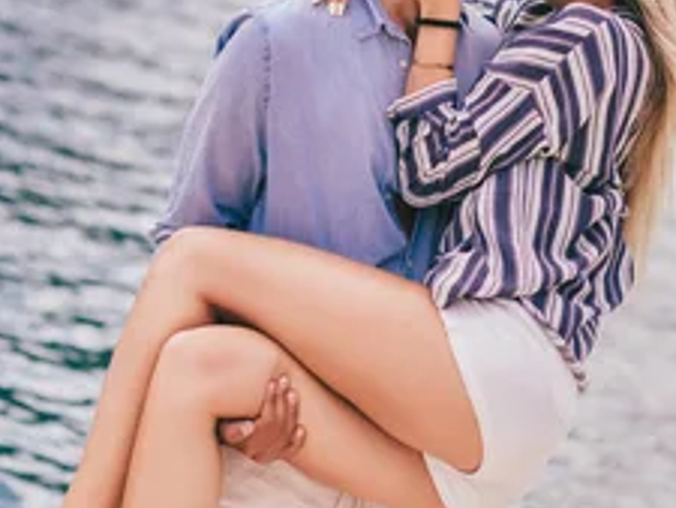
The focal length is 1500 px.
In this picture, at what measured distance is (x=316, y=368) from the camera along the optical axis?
10.3 feet

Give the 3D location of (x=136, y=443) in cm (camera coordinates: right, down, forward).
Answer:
(-41, 39, 310)

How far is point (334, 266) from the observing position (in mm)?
3101

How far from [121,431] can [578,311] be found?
1024 mm

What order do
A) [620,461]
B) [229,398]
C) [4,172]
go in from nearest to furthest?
[229,398]
[620,461]
[4,172]

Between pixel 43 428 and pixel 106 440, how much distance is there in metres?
6.40

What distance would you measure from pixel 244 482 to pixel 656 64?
1.32 metres

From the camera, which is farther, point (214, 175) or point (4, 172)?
point (4, 172)

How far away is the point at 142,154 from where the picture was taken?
1868 centimetres

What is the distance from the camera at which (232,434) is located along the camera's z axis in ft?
10.1

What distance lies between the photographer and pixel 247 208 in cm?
338

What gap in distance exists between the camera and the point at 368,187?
327 cm

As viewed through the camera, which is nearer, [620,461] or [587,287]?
[587,287]

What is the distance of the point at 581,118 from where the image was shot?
3.26 metres

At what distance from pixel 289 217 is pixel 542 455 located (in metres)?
0.76

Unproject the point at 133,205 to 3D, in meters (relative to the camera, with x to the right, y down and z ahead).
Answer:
(-2.15, -0.51, 15.83)

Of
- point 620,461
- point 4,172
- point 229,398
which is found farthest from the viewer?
point 4,172

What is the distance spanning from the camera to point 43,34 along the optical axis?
24497 millimetres

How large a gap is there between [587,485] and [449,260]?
9018 mm

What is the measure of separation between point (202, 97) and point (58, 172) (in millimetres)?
13257

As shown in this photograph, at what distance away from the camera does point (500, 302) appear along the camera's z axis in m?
3.24

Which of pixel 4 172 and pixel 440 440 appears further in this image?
pixel 4 172

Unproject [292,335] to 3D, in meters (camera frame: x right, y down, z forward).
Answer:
(-0.09, 0.17, 3.11)
